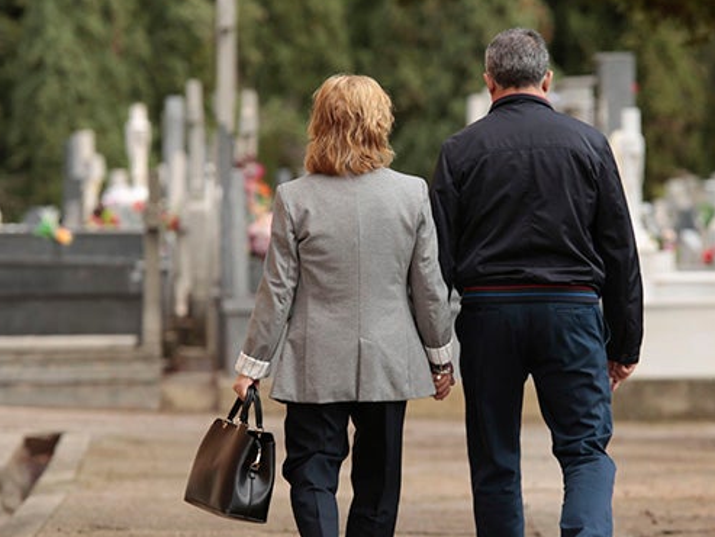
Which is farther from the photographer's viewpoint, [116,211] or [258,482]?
[116,211]

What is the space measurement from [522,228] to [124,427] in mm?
21074

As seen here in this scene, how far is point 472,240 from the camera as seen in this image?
15.5 m

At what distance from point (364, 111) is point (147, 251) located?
93.0 feet

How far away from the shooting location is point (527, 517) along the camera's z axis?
2364 cm

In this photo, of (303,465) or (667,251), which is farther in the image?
(667,251)

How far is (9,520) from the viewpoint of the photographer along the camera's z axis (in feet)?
78.3

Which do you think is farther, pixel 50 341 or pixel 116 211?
pixel 116 211

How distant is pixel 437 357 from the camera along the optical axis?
15.4m

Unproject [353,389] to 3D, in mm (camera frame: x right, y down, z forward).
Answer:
(-14, 383, 15001)

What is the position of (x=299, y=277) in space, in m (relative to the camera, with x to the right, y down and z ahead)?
(-0.19, 0.03, 15.37)

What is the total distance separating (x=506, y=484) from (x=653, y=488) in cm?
1232

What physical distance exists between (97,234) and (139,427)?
12.7m

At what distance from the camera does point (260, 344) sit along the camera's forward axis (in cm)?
1516

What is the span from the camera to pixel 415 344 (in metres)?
15.3

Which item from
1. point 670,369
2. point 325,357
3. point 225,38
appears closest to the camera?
point 325,357

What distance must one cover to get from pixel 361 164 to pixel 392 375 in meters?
0.72

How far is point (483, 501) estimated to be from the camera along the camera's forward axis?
50.5 ft

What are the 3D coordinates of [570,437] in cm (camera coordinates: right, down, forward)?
(69, 55, 1530)

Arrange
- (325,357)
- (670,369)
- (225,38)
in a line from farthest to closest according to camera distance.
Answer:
(225,38)
(670,369)
(325,357)

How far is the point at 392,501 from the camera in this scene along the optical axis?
50.6 ft

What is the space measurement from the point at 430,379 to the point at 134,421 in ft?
73.6

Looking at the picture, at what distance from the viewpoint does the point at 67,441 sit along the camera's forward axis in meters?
32.0
